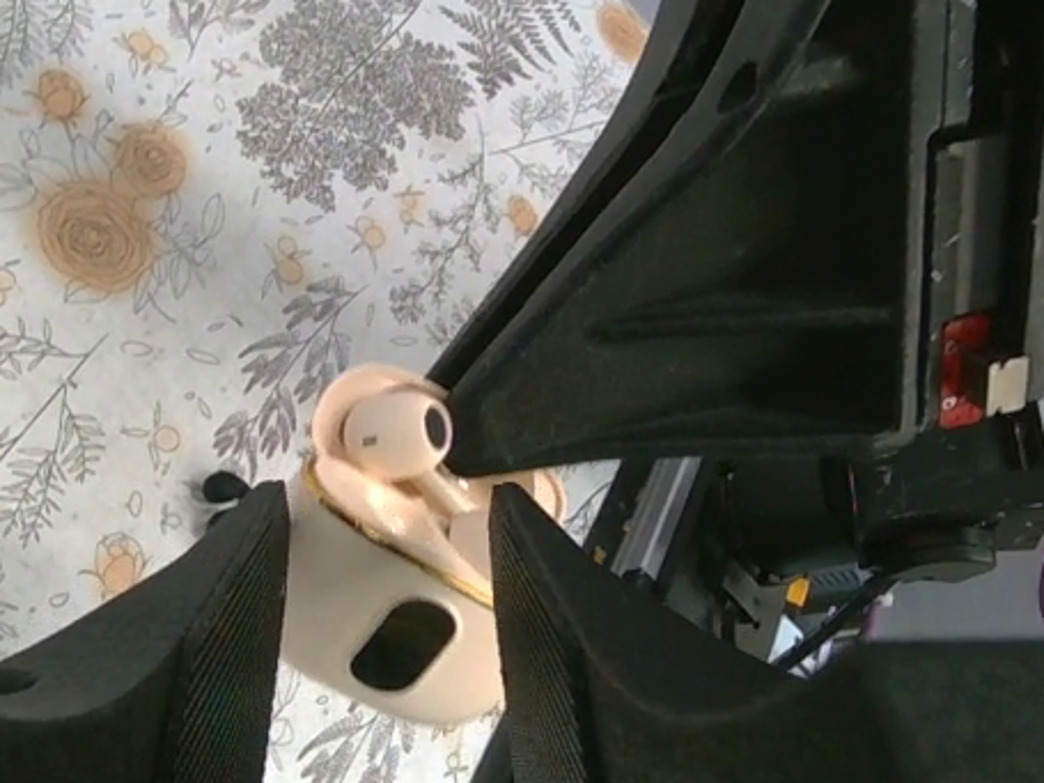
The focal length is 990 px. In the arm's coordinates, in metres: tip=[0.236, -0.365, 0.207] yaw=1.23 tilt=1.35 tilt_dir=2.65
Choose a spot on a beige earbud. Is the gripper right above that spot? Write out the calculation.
Beige earbud: pixel (398, 430)
Where the gripper would land: (371, 504)
Offset right in the picture ≈ 0.007 m
Offset up in the picture ≈ 0.015 m
Picture right, in the arm's axes = (cos(yaw), sin(yaw)) = (cos(1.23), sin(1.23)) = (0.334, 0.942)
Picture up, in the arm's axes = (-sin(yaw), cos(yaw)) = (-0.942, 0.334)
Move = offset right * picture right + offset up * picture up = 0.007 * (0.334, 0.942) + 0.015 * (-0.942, 0.334) = (-0.012, 0.012) m
New position = tip + move = (0.236, -0.365) + (-0.012, 0.012) = (0.224, -0.353) m
Distance to move = sqrt((-0.012)^2 + 0.012^2) = 0.017 m
Lined up (within 0.02 m)? 0.017 < 0.02, so yes
